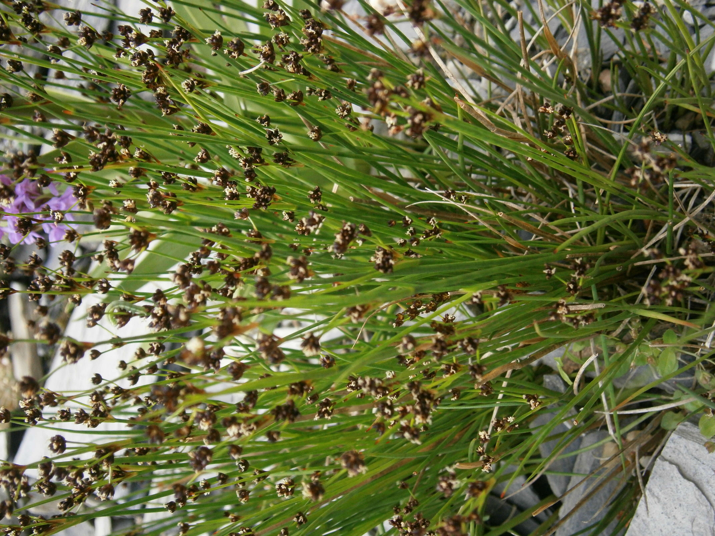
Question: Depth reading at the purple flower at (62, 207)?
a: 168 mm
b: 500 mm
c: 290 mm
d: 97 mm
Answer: c

